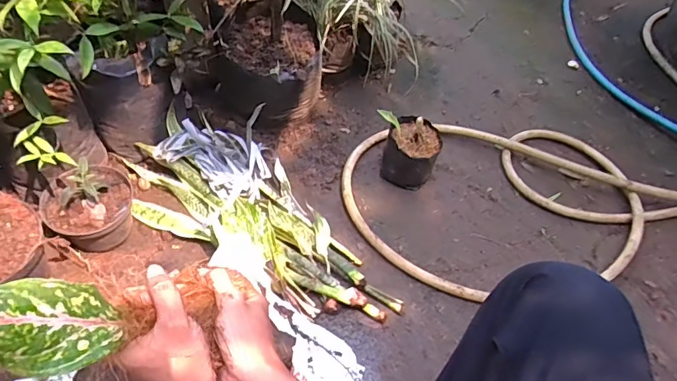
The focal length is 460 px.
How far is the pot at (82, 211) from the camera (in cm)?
82.4
